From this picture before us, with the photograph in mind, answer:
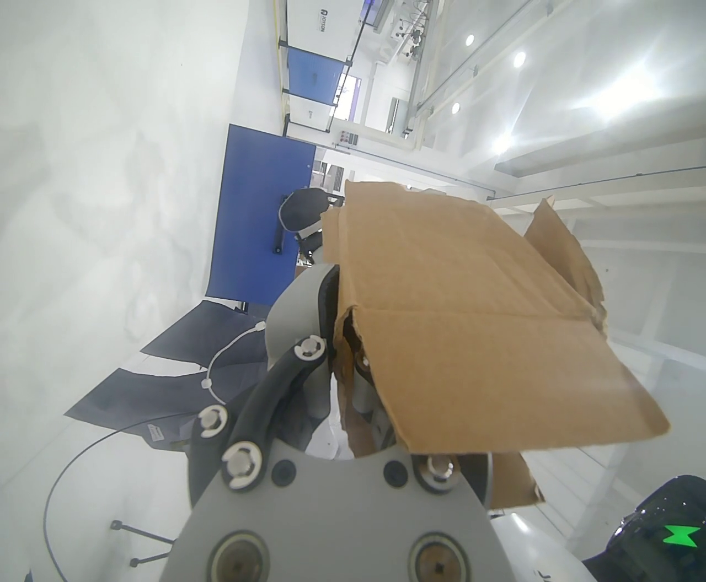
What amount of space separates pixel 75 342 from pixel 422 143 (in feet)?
23.991

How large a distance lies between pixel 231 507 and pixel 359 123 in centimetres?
729.4

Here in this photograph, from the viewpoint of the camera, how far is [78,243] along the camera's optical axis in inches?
7.51

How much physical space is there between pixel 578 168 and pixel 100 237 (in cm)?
627.0

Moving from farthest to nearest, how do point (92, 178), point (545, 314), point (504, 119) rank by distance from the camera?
1. point (504, 119)
2. point (92, 178)
3. point (545, 314)

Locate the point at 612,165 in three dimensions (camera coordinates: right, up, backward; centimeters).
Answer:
(423.8, 198.2, -381.3)

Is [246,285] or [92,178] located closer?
[92,178]

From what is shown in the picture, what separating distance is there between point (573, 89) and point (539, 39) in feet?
3.069

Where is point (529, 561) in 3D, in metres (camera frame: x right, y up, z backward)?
(0.229, -0.333, -0.290)

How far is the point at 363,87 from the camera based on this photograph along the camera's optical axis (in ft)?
19.402

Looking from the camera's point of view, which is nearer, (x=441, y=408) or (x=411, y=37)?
(x=441, y=408)

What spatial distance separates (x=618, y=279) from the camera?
3.945m

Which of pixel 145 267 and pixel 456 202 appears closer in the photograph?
pixel 456 202

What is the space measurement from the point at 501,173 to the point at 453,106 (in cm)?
183.0

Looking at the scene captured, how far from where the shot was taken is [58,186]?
0.535 ft

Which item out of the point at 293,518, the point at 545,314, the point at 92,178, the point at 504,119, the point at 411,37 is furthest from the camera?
the point at 411,37

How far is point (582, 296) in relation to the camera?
0.108m

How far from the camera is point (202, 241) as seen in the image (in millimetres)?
477

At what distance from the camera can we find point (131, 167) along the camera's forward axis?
24.1cm

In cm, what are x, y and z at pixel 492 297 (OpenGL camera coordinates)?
(5.7, -0.3, -10.0)

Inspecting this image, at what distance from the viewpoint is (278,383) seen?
3.08 inches

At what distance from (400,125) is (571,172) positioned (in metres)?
3.805

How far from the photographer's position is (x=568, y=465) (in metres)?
4.036
